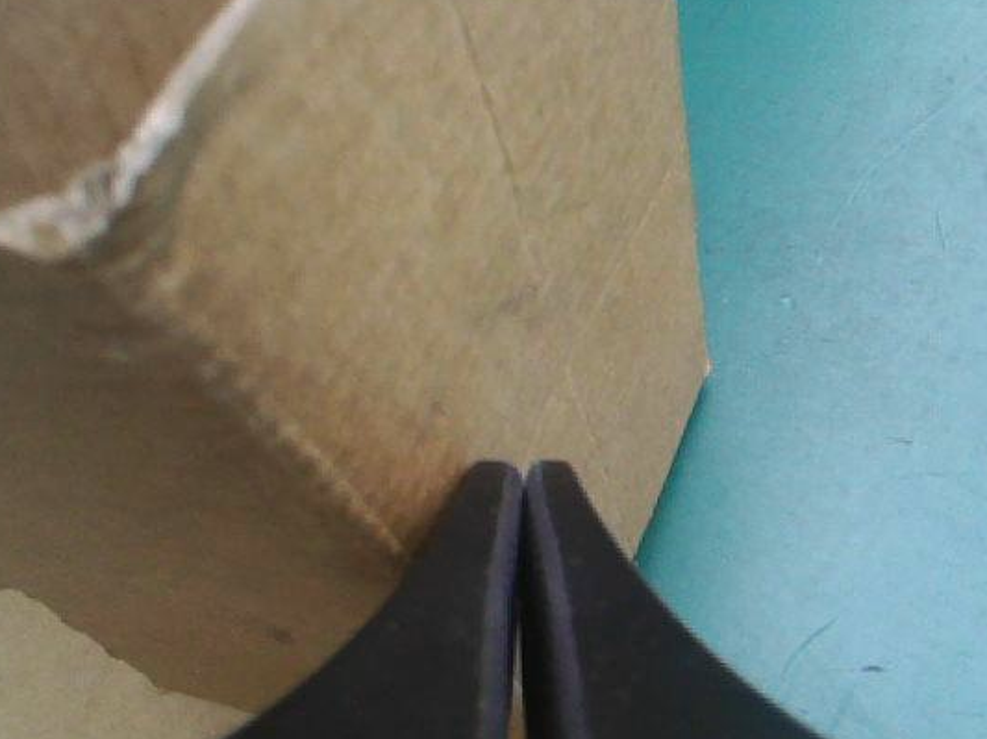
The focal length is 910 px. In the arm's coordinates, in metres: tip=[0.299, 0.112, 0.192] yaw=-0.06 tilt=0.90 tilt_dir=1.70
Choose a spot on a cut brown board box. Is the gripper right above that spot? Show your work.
Cut brown board box: at (378, 254)
Spot straight below the gripper: (622, 656)
Offset right in the picture ≈ -0.006 m
Offset up in the picture ≈ 0.019 m
Picture right, in the arm's axes = (cos(yaw), sin(yaw)) = (cos(-0.06), sin(-0.06)) = (0.998, -0.060)
Picture up, in the arm's axes = (-sin(yaw), cos(yaw)) = (0.060, 0.998)
Move = offset right × picture right + offset up × picture up = -0.006 × (0.998, -0.060) + 0.019 × (0.060, 0.998) = (-0.005, 0.019) m
Goal = tip + move = (0.299, 0.112) + (-0.005, 0.019) = (0.294, 0.131) m
Length of the move = √((-0.005)² + 0.019²) = 0.01965 m
Lined up (within 0.02 m)? 0.01965 < 0.02, so yes
